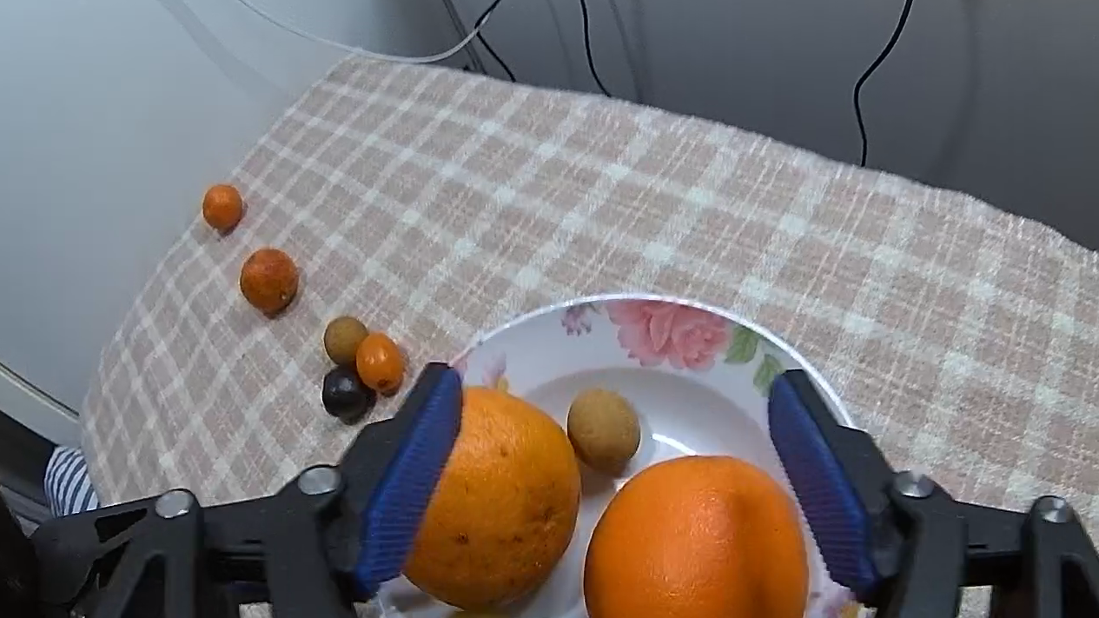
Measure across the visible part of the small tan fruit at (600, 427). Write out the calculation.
Real size: about 2.9 cm
Opposite edges: (568, 409), (638, 450)
Size in pixels = sqrt((638 - 568)^2 + (450 - 409)^2) = 81 px
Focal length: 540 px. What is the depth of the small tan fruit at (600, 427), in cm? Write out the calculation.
Depth = focal length * real size / size in pixels = 540 * 2.9 / 81 = 19.3 cm
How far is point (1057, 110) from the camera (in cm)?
27.2
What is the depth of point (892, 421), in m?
0.181
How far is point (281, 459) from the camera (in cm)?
22.7
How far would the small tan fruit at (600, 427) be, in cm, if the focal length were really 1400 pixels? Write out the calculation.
Depth = focal length * real size / size in pixels = 1400 * 2.9 / 81 = 50.1 cm
